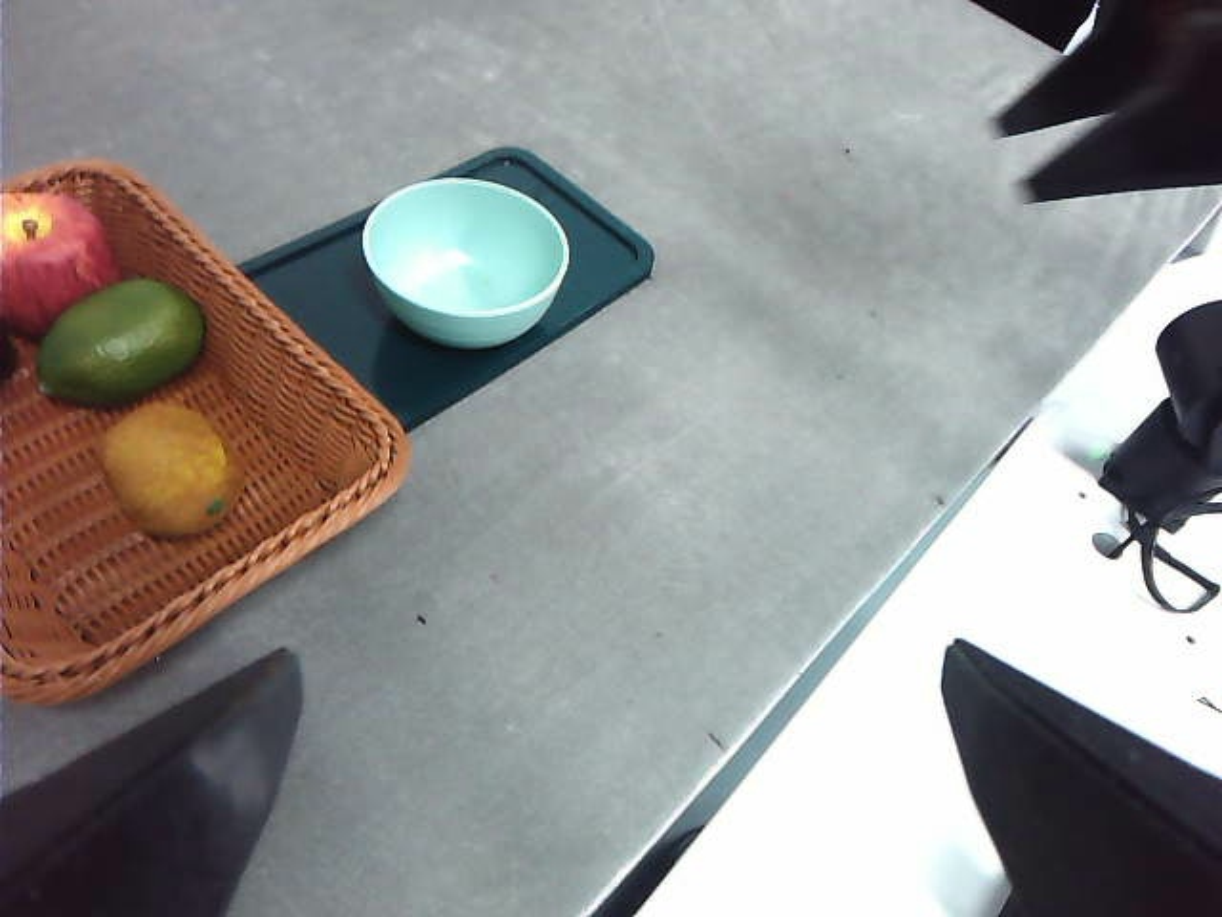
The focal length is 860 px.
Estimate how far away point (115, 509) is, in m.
0.432
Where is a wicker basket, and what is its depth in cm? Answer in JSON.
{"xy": [100, 597], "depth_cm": 40.8}
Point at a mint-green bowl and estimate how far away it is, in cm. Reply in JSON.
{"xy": [464, 253], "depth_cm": 57.4}
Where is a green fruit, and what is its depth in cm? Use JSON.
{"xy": [128, 335], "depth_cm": 43.8}
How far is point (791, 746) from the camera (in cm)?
43.7
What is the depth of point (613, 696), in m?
0.431
